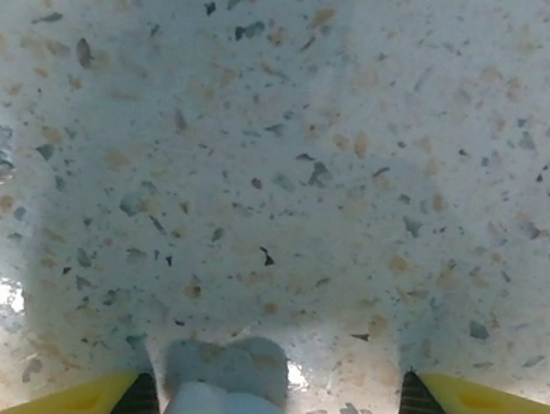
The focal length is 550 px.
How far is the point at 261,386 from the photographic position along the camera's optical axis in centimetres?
9.4

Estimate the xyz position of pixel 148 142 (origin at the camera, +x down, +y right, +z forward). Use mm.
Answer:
(-9, -18, 78)

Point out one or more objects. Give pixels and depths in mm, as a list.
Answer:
- speckled table (408, 62): 76 mm

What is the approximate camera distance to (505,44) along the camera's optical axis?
76 mm

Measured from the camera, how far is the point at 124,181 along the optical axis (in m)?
0.079

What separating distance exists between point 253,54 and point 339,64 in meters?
0.012

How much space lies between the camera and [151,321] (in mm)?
88

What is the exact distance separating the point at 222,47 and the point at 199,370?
0.171ft

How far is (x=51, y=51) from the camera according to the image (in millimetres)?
72

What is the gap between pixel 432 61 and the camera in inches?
3.02

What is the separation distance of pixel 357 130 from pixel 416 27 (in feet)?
0.053

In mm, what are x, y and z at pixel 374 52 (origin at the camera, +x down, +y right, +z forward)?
(-21, 14, 76)

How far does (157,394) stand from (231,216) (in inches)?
1.38

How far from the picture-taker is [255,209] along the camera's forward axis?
8.2 cm

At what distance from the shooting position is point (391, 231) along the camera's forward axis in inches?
3.36
